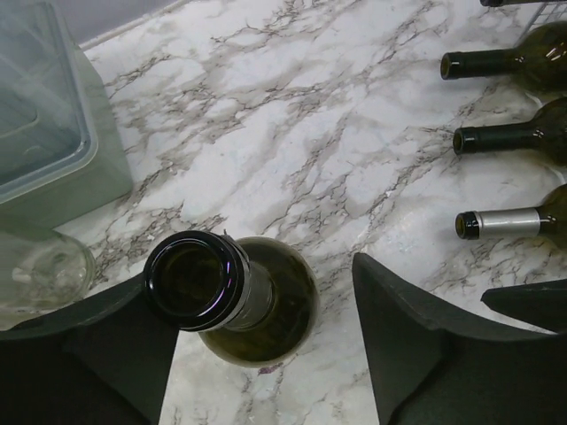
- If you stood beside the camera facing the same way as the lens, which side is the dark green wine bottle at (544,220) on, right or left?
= right
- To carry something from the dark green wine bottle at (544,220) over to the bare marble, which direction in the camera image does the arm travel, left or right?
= left
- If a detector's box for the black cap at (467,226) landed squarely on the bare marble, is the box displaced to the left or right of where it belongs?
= left
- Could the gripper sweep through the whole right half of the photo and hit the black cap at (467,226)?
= yes
